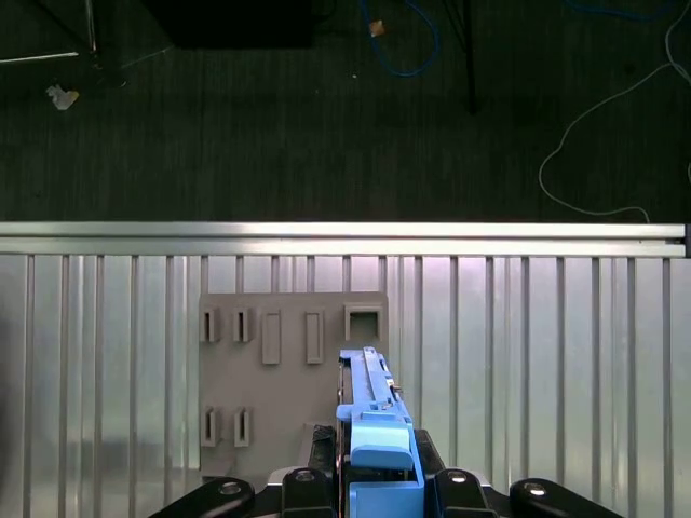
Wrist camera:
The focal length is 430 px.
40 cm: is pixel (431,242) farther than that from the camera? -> yes
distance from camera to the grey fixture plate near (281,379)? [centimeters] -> around 46.3 cm
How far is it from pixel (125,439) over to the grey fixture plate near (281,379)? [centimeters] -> around 19.1 cm
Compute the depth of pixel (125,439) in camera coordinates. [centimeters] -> around 47.4 cm
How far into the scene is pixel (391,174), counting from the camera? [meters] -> around 1.299 m
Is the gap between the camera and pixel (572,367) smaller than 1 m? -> yes
